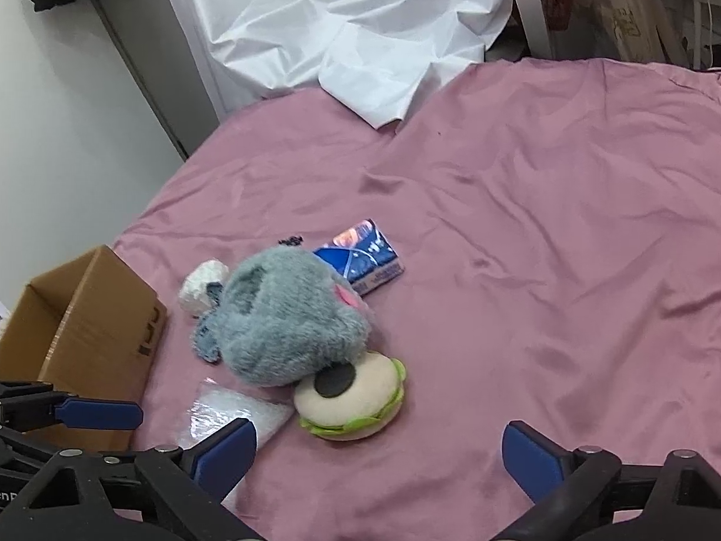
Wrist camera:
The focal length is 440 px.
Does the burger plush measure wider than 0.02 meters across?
Yep

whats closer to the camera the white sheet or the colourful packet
The colourful packet

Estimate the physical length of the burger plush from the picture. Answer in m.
0.065 meters

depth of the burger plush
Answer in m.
0.226 meters

